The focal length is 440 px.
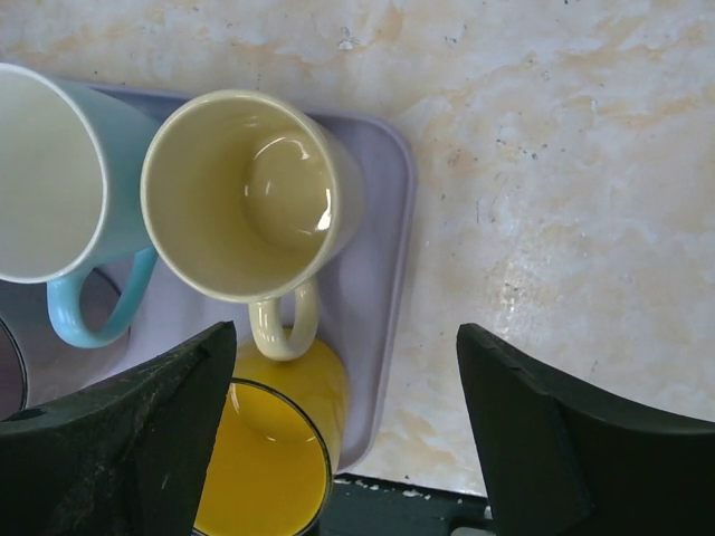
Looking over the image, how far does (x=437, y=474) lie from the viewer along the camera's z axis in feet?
0.930

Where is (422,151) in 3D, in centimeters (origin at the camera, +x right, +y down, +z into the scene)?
(3.7, -6.8, 24.8)

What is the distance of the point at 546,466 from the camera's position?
0.266 ft

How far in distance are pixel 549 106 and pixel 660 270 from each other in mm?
112

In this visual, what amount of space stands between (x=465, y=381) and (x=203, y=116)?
13.8 centimetres

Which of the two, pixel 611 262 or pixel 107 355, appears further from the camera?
pixel 107 355

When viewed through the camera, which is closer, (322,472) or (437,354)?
(322,472)

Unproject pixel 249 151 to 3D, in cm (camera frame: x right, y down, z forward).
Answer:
(-5.8, -6.5, 23.7)

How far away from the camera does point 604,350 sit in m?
0.256

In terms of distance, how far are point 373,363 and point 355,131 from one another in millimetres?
139

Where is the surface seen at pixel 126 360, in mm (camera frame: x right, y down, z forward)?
(-150, 58, 283)

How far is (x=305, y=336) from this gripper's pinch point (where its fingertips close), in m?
0.077

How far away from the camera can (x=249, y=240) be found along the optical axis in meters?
0.243

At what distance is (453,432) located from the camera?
0.277 meters

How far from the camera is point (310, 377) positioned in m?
0.215

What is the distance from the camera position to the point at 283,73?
0.817 ft

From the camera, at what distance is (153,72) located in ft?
0.846

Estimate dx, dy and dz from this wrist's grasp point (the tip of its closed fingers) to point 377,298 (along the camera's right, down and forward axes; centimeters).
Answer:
(1.6, -0.4, 11.4)

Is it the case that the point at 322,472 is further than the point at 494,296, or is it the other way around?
the point at 494,296

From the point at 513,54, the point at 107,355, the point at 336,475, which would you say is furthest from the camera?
the point at 336,475

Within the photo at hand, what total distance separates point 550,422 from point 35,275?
192mm

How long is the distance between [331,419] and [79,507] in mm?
150

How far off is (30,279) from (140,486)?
13.3cm

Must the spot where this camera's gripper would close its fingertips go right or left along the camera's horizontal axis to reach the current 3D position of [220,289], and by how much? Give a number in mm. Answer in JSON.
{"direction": "left", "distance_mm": 51}

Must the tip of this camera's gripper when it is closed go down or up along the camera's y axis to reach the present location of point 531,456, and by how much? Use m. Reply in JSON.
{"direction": "down", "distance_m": 0.017}

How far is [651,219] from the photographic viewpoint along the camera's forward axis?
0.786 ft

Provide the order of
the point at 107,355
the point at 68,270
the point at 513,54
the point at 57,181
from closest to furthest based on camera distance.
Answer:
the point at 68,270 → the point at 57,181 → the point at 513,54 → the point at 107,355
